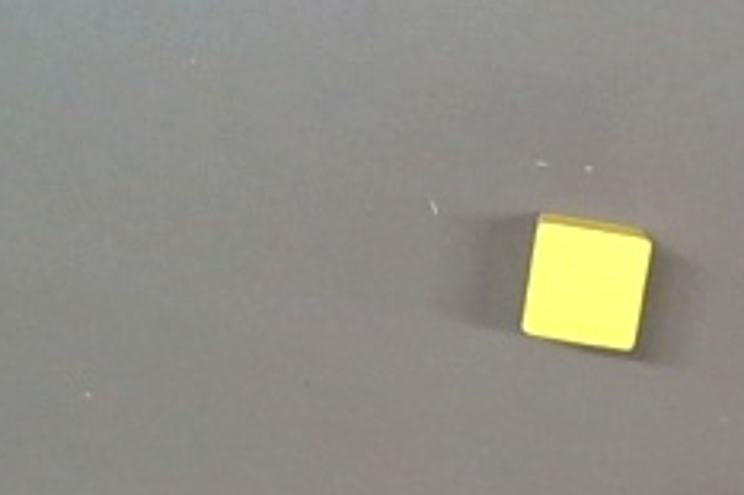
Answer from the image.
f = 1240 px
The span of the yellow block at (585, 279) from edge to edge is 4.9 cm.
